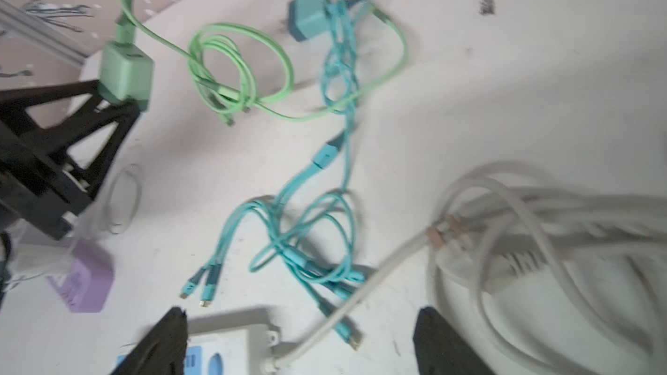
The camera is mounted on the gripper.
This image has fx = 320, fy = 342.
Towing the purple adapter at 87,279 and the plug at 123,74 away from the lens together, is the plug at 123,74 the trailing one? Answer: yes
If the purple adapter at 87,279 and the plug at 123,74 swapped places, would the purple adapter at 87,279 look bigger to the camera afterward? Answer: yes
